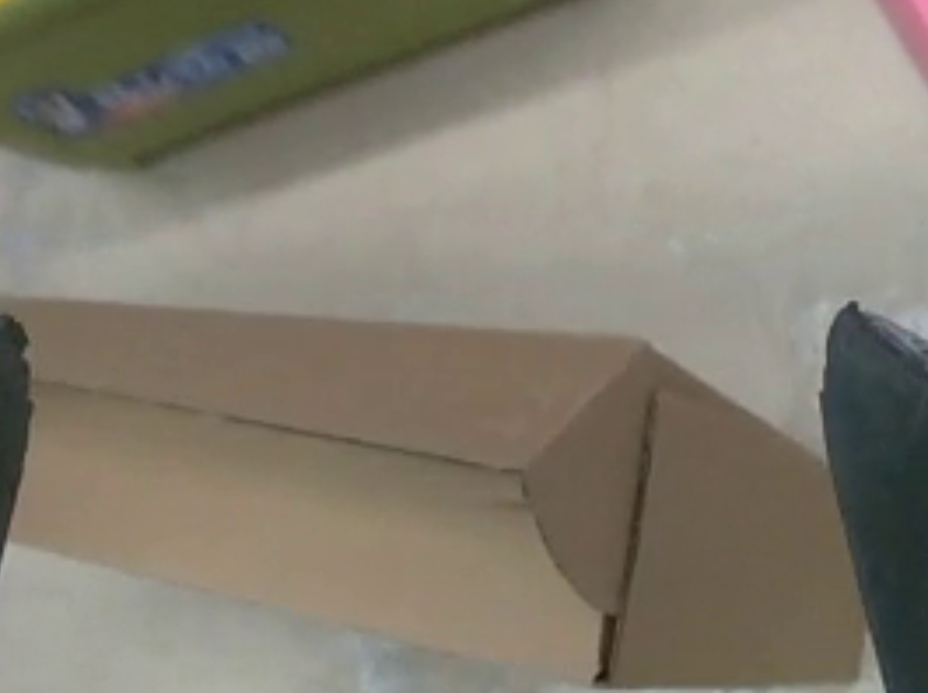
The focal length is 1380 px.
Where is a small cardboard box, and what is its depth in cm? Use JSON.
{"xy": [548, 505], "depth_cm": 24.8}
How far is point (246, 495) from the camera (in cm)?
32.5
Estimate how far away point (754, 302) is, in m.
0.465
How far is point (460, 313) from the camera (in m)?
0.524
